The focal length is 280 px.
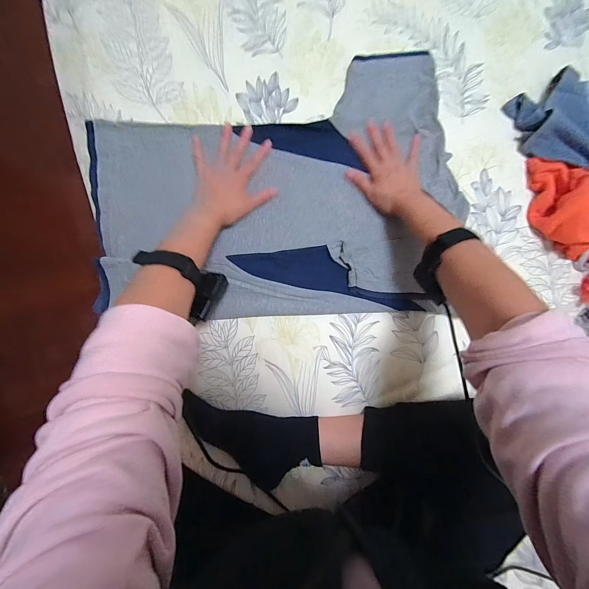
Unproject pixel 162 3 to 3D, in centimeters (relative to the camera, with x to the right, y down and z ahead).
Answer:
(-22.2, -49.1, 46.7)

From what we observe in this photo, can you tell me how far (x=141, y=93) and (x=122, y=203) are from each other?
189 mm

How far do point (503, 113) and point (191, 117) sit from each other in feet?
1.797

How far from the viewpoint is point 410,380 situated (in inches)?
18.36

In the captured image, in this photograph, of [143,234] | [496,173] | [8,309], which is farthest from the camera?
[8,309]

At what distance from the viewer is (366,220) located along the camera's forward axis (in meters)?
0.469

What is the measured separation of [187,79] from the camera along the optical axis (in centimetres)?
46.1

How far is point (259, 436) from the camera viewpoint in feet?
1.555

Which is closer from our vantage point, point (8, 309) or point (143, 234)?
point (143, 234)

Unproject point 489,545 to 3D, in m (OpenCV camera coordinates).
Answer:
(0.241, 0.310, 0.342)

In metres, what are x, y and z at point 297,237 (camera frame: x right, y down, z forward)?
(0.004, -0.094, 0.459)

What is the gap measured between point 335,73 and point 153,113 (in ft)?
1.035

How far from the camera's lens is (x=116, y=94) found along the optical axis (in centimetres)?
45.5

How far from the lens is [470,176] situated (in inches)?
19.12

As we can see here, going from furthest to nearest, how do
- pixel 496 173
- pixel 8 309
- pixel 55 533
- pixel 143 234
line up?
pixel 8 309
pixel 496 173
pixel 143 234
pixel 55 533

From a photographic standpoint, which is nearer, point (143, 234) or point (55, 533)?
point (55, 533)

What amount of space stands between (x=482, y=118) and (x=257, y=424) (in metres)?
0.673

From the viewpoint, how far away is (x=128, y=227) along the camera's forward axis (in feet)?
1.449

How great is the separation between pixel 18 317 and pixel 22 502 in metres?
1.535

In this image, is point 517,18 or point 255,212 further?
point 517,18

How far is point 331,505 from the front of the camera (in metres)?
0.474

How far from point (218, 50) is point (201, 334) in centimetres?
47.4

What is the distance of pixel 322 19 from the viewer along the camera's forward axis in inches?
18.73
